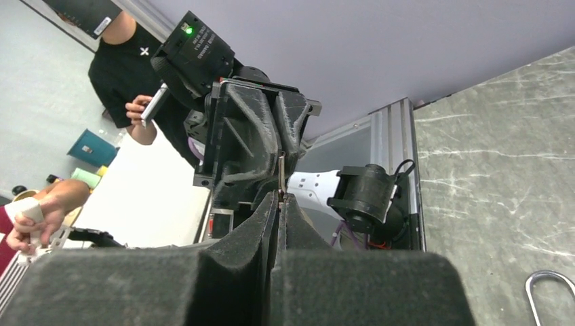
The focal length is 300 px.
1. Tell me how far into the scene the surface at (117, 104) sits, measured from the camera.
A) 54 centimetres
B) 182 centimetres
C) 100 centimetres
C) 100 centimetres
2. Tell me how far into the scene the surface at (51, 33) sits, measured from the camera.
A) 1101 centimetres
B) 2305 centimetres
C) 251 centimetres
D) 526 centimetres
C) 251 centimetres
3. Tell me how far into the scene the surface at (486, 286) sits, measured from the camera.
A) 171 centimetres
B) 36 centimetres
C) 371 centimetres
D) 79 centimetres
B) 36 centimetres
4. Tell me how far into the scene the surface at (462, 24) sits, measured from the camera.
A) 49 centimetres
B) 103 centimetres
A) 49 centimetres
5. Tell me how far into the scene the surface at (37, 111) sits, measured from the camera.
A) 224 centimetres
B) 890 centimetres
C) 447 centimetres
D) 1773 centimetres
A) 224 centimetres
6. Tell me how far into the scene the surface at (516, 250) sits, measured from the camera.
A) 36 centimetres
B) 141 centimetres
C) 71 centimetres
A) 36 centimetres
